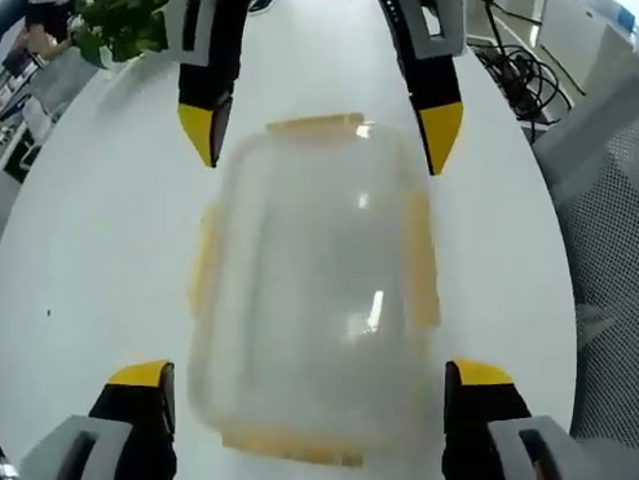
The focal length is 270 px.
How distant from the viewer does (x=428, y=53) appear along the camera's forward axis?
8.3 cm

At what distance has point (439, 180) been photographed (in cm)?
20.6

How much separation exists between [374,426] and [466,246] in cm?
14.2

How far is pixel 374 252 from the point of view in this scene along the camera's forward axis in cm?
19.4

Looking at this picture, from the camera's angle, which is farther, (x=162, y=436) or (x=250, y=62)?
(x=250, y=62)

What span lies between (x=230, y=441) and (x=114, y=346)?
157 mm

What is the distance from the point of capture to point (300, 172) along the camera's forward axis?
0.773 feet

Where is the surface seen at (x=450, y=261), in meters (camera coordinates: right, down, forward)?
(0.094, 0.016, 0.180)

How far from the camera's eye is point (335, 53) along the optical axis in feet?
1.01

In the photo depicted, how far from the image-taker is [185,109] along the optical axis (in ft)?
0.38

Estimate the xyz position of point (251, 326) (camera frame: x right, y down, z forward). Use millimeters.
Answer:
(-50, 64, 191)

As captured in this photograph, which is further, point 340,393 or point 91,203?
point 91,203

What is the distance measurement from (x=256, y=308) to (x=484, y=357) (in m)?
0.17

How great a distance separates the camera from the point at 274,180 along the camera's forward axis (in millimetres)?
238

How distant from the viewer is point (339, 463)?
14.0 centimetres

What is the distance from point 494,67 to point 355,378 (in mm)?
598

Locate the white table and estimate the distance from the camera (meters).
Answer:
(97, 247), 0.265 meters

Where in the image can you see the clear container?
[311,286]

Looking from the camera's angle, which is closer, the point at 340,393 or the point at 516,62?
the point at 340,393
